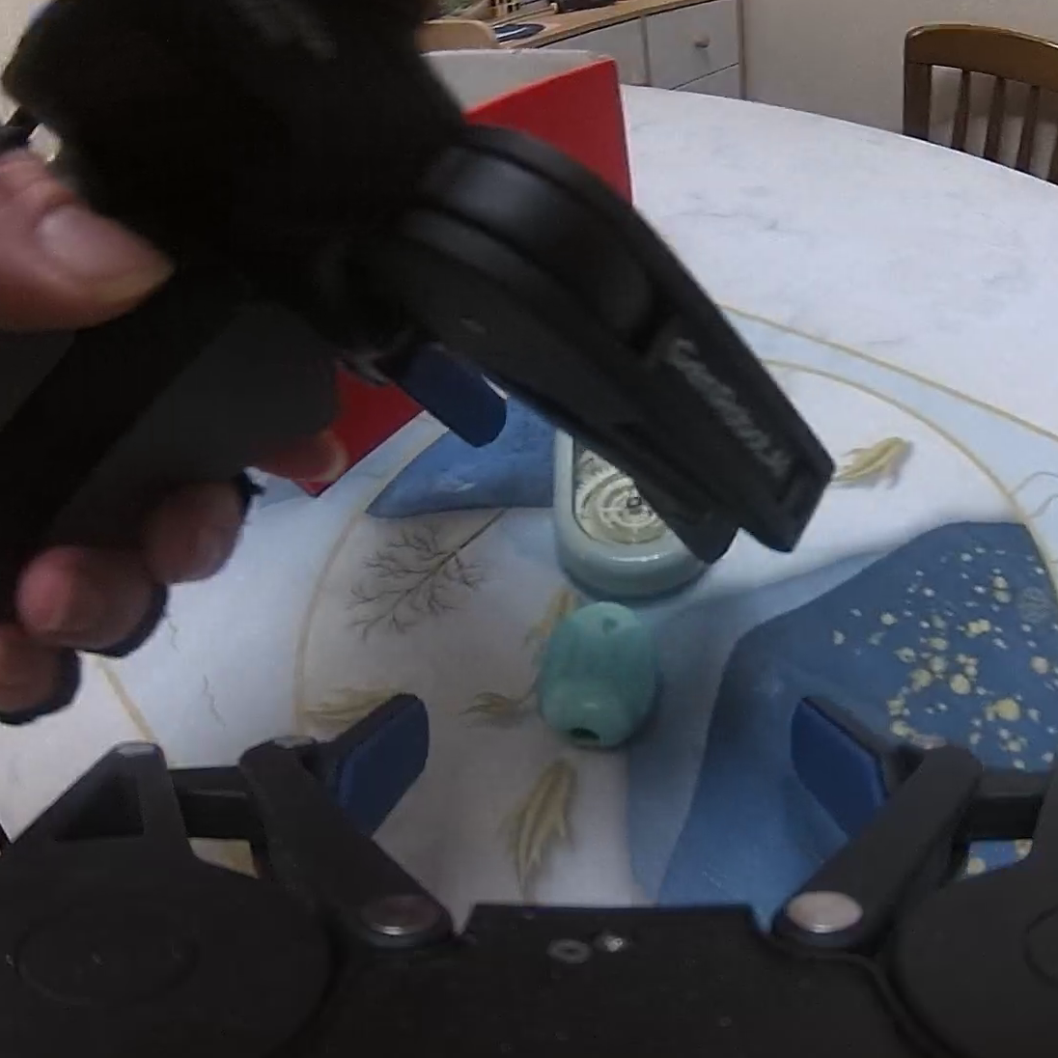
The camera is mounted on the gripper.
| the teal bead width across | 0.030 m |
| the teal bead z distance from camera | 0.182 m |
